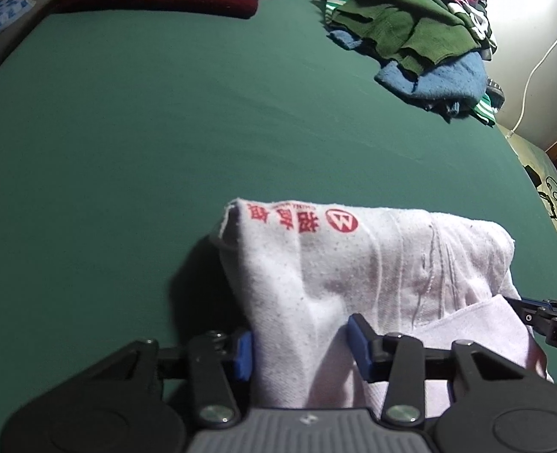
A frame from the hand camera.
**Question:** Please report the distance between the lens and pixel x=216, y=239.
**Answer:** 6.1 inches

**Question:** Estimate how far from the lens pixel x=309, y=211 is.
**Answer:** 6.6 inches

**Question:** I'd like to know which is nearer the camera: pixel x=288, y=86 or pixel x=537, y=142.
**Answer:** pixel x=288, y=86

